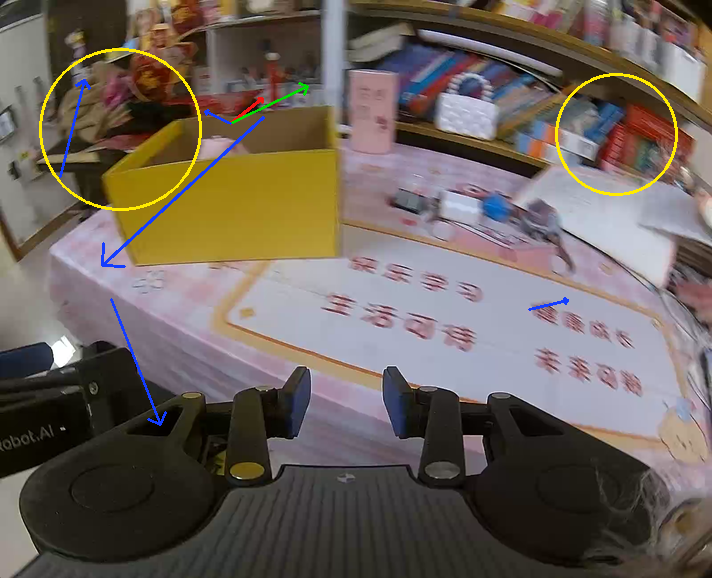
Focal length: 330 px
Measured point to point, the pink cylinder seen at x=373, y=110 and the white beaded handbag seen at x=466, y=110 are 20.6 cm apart.
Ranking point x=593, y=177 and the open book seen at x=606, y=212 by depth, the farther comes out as point x=593, y=177.
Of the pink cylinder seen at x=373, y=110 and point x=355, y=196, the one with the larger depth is the pink cylinder seen at x=373, y=110.
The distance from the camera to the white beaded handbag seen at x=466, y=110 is 57.3 cm.
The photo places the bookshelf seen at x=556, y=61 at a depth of 48.6 cm.
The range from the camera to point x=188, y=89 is 83.1 cm.
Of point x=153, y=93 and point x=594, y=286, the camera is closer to point x=594, y=286.
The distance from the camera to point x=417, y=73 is 61.1 cm.
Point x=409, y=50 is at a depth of 58.5 cm.
